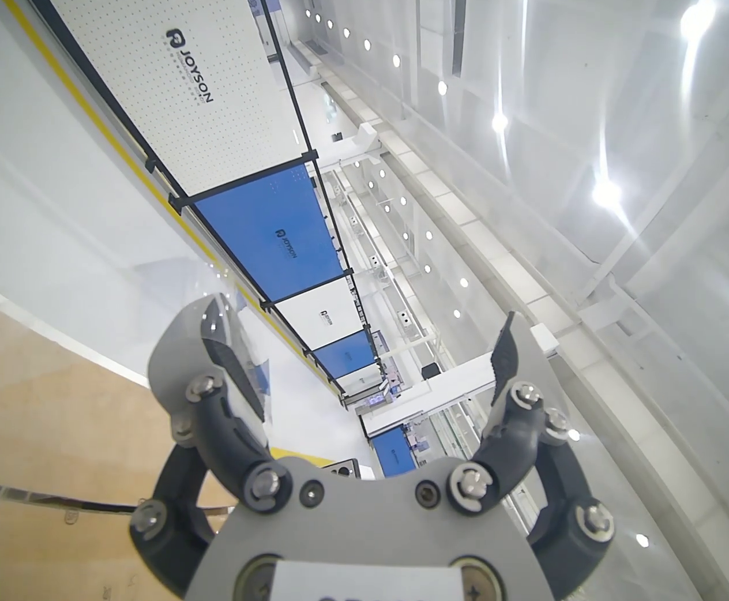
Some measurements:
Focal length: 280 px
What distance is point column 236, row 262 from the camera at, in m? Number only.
2.723
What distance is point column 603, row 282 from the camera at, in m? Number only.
6.569
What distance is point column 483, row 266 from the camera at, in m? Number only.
8.574
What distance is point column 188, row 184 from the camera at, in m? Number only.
2.051
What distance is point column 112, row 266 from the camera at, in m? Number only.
1.326
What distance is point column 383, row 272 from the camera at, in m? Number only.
9.212
